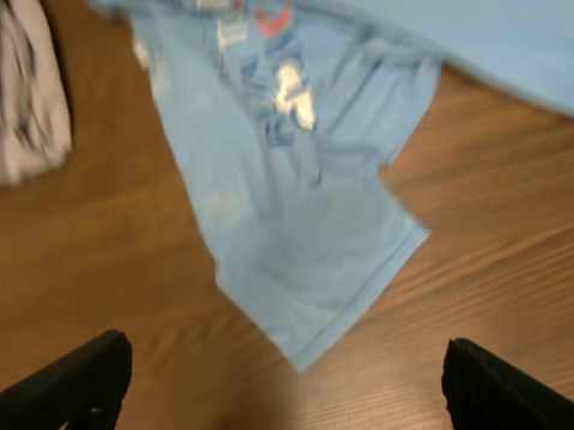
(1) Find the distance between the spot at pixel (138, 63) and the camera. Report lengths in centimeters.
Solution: roughly 42.0 centimeters
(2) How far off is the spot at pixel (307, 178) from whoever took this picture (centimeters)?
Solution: roughly 41.3 centimeters
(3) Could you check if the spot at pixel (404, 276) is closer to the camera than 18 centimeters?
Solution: nope
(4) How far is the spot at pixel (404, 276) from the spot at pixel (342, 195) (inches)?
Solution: roughly 4.3 inches
